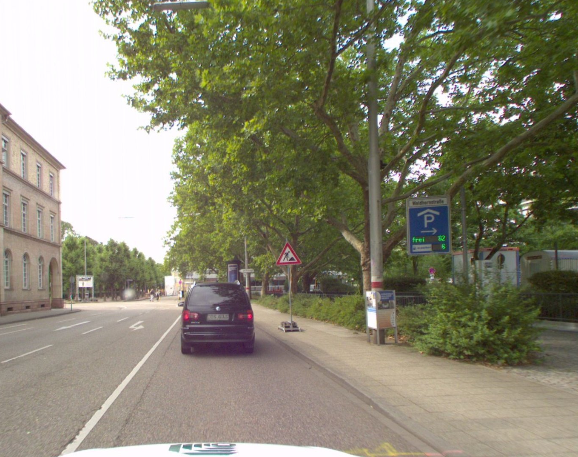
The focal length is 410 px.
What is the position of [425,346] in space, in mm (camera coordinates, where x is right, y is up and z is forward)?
(2577, -2325, 8693)

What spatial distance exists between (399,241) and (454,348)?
6.18 metres

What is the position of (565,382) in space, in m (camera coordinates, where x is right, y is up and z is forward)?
(3.78, -2.20, 6.60)

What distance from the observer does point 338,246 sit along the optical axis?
2836 cm

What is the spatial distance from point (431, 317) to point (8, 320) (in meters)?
22.3

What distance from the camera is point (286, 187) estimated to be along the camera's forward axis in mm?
11033

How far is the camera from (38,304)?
1159 inches

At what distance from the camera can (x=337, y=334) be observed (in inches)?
489

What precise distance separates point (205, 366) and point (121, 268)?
58.3 m

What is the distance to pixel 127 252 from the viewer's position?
2644 inches

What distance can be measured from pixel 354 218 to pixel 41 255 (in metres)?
24.9

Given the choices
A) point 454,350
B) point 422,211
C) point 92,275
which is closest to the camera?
point 454,350

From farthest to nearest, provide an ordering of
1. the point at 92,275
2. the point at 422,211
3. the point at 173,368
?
the point at 92,275
the point at 422,211
the point at 173,368

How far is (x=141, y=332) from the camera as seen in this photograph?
13807 mm

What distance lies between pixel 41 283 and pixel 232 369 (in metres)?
30.8

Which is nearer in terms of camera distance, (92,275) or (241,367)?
(241,367)

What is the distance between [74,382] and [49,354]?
3374 mm

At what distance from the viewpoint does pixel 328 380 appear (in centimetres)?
688

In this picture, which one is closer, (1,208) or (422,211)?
(422,211)

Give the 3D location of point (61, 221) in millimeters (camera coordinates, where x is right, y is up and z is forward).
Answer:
(-21743, 876, 36133)

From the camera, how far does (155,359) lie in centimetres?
820

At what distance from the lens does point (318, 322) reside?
54.2 feet

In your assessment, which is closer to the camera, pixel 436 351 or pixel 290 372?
pixel 290 372
